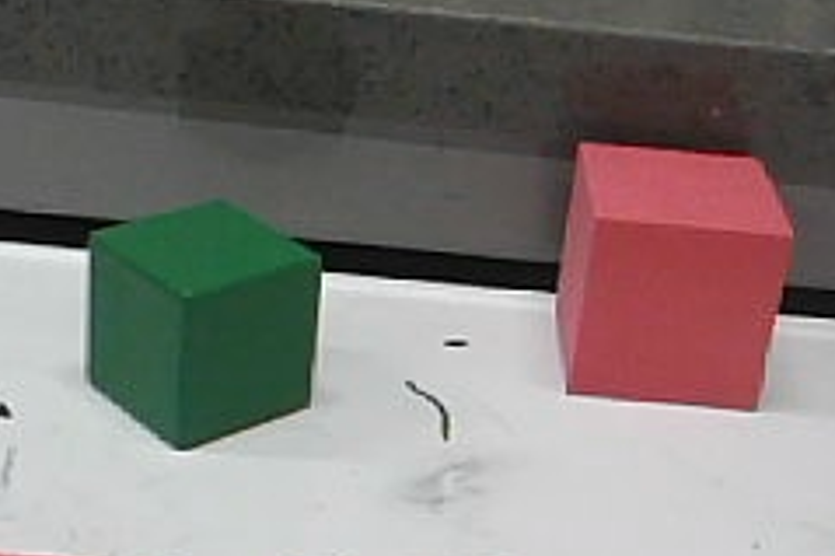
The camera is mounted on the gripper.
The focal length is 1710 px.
Pretend the robot grabs the pink cube at column 676, row 239 and brings it to the green cube at column 200, row 295. Does the gripper carry it left or right in the frame?

left

Based on the image, is the pink cube at column 676, row 239 more than 12 cm across? Write 1 for yes and 0 for no.

0

I need to know whether the green cube at column 200, row 295 is narrow enough for fingers that open to 10 cm. Is it? Write 1 for yes and 0 for no.

1

